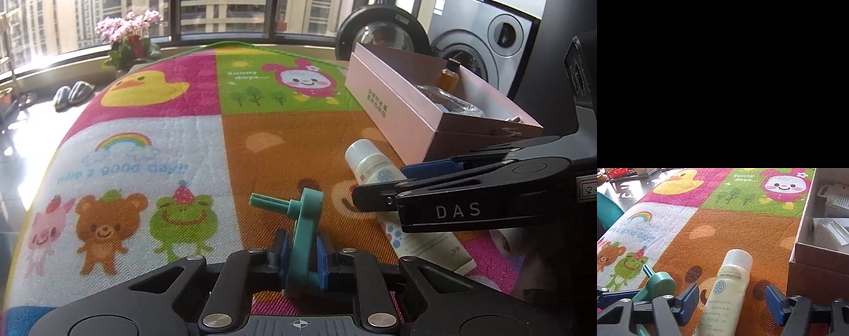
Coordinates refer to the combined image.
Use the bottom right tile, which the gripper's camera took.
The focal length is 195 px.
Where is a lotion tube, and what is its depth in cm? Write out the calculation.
Position in the image: (726, 295)
Edge pixels: (710, 294), (742, 306)
Apparent span = sqrt((742 - 710)^2 + (306 - 294)^2) = 34 px
True span: about 2.5 cm
Distance from the camera = focal length * true span / apparent span = 195 * 2.5 / 34 = 14.3 cm
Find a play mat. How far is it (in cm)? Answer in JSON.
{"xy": [718, 227], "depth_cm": 26.1}
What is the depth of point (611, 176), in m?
2.415
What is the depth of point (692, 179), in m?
0.395
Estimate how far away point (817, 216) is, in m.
0.235
